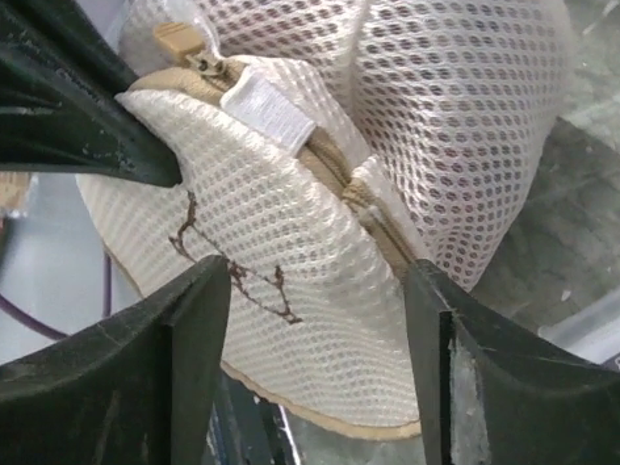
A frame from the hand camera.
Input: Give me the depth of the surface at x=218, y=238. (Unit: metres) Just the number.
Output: 0.188
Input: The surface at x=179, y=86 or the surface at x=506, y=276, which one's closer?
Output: surface at x=179, y=86
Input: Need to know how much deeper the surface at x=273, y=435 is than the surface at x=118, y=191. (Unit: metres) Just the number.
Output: 0.119
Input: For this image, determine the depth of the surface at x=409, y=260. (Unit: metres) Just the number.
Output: 0.160
